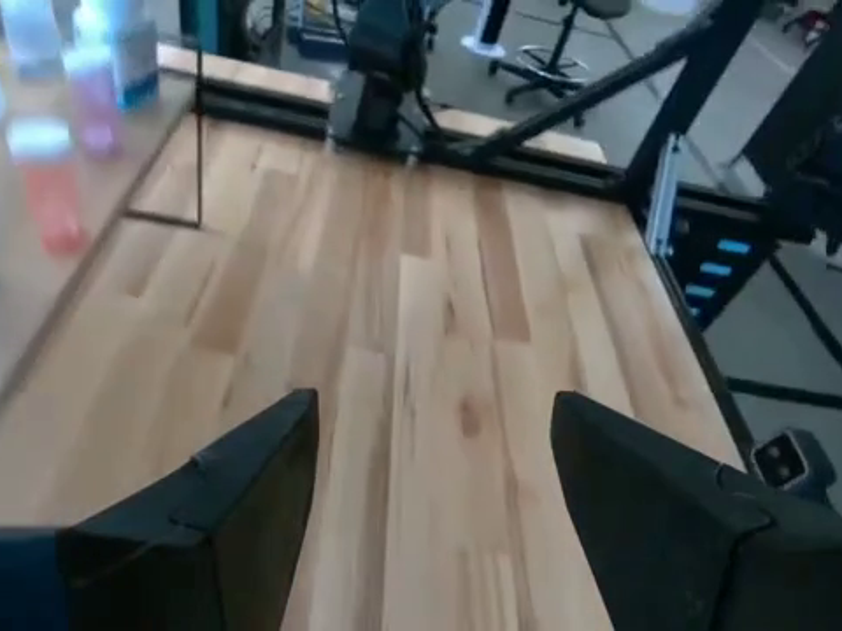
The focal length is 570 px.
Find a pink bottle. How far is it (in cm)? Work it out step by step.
Pixel: (88, 62)
Opposite edges: (85, 46), (102, 156)
Apparent span = √((102 − 85)² + (156 − 46)²) = 111 px
Real span ≈ 6.5 cm
Distance = focal length × real span / apparent span = 570 × 6.5 / 111 = 33.4 cm
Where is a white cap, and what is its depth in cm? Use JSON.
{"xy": [37, 137], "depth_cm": 26.2}
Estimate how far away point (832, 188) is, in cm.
73.7
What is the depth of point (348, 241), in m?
0.594
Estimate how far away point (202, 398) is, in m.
0.424
